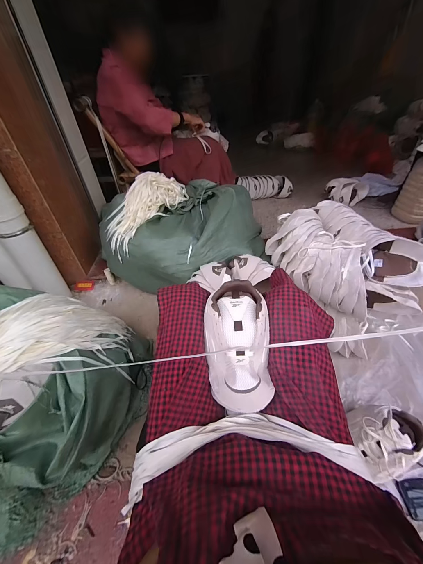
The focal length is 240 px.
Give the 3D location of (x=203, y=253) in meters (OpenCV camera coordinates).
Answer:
(-0.028, -0.104, 0.864)

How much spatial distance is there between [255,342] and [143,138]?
1163 mm

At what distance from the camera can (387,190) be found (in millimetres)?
1453

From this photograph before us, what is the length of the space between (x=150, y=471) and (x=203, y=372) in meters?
0.163

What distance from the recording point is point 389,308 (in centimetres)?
89.5

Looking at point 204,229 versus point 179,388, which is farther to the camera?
point 204,229

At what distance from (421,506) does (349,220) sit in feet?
2.712

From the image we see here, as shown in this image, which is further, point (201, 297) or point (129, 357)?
point (129, 357)

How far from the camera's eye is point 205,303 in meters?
0.495

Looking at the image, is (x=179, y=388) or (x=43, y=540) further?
(x=43, y=540)

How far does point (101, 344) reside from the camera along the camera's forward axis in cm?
63.6

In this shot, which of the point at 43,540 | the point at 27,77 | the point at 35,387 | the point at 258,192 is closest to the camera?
the point at 35,387

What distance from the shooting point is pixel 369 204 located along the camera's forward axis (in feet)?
4.717

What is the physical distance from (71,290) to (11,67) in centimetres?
78.9

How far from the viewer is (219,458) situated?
0.999 ft

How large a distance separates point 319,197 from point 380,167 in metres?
0.630

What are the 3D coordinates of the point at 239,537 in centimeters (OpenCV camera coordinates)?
(2.3, 21.3, 19.7)

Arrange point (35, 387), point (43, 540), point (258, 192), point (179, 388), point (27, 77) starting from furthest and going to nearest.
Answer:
point (258, 192) > point (27, 77) > point (43, 540) > point (35, 387) > point (179, 388)

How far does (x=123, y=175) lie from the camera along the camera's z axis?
130.9 centimetres

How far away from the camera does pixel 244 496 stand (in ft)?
0.794

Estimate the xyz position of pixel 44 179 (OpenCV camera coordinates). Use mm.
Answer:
(-604, -369, 853)

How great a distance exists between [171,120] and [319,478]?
1.318 metres

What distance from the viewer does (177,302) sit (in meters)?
0.487
